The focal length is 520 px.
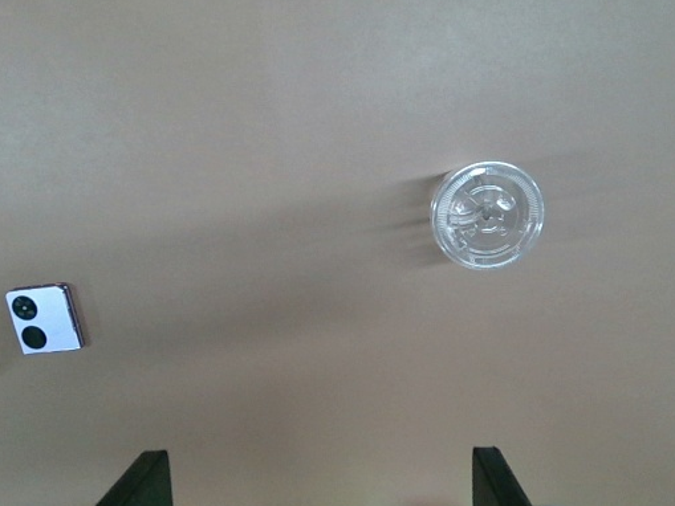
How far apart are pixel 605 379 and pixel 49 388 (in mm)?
723

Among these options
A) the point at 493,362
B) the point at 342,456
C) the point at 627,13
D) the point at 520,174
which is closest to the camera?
the point at 520,174

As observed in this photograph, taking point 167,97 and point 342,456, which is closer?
point 167,97

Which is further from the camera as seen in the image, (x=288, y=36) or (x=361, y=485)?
(x=361, y=485)

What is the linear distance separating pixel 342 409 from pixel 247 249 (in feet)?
0.79

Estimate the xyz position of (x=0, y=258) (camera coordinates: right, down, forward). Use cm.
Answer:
(-41.6, 0.8, 64.4)

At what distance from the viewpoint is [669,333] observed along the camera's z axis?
605mm

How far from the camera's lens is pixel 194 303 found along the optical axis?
0.64 metres

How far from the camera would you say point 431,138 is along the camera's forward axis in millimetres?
571

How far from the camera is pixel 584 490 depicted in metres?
0.67

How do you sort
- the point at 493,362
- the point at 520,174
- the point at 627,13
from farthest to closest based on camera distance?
1. the point at 493,362
2. the point at 627,13
3. the point at 520,174

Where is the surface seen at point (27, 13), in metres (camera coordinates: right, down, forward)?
(-0.335, -0.258, 0.572)

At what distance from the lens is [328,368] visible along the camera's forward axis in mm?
649

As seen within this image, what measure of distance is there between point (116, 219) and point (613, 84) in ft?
1.91

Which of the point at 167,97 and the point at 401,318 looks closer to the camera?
the point at 167,97

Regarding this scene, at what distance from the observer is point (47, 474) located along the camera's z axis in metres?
0.72

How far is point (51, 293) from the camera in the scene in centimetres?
63.1

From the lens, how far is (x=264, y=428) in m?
0.68

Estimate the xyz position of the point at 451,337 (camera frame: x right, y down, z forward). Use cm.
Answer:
(14.1, 10.4, 62.6)

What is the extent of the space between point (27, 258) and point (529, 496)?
72.2 cm

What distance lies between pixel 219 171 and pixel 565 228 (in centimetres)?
40.4

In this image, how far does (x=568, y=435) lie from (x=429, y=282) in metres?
0.28

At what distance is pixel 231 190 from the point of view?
23.69 inches
